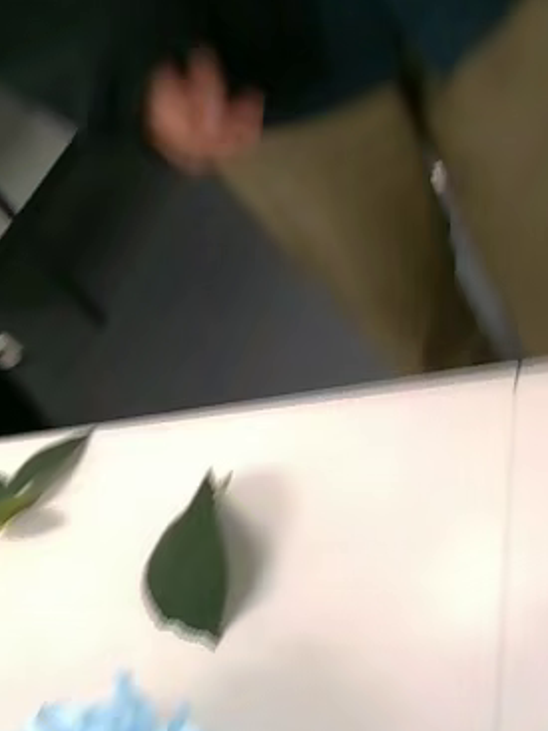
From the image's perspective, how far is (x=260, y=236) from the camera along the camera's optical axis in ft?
7.073

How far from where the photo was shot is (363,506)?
0.449 meters

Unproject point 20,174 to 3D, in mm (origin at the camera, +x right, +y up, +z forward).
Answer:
(-933, 705, 2933)

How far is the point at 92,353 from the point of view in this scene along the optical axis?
7.028 feet

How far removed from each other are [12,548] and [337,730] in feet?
0.992

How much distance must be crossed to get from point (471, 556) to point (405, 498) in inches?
2.20

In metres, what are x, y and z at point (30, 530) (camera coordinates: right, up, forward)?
(-0.179, -0.122, 0.573)

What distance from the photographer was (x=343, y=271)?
0.728 m

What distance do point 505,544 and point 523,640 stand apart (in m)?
0.052

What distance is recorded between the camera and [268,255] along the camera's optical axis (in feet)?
6.796

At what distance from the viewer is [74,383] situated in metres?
2.079

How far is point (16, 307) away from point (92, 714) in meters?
2.357

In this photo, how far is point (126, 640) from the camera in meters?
0.463

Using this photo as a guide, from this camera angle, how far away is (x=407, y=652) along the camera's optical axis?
0.376 metres

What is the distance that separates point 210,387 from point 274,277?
14.15 inches

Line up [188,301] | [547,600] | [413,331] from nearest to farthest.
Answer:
[547,600]
[413,331]
[188,301]

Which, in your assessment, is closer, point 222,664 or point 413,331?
point 222,664

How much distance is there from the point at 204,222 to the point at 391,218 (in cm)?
171.4

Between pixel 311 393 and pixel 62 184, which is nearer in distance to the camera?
pixel 311 393

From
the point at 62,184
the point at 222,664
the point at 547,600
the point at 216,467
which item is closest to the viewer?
the point at 547,600

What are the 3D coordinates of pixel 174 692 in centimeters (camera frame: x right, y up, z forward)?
(-5.5, -18.0, 42.2)

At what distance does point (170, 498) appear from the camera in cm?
52.8
